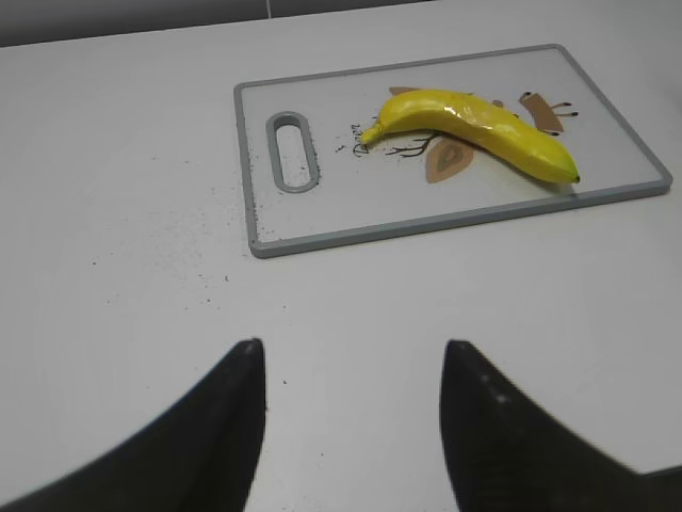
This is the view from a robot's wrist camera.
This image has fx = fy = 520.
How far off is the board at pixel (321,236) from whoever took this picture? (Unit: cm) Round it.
42 cm
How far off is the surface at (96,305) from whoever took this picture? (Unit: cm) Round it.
40 cm
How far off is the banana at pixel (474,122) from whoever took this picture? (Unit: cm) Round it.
46 cm
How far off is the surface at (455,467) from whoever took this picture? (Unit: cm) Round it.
11 cm
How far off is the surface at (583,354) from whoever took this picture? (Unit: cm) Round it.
35 cm
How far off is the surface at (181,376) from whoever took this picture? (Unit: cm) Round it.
36 cm
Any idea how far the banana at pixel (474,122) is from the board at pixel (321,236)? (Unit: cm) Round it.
17 cm
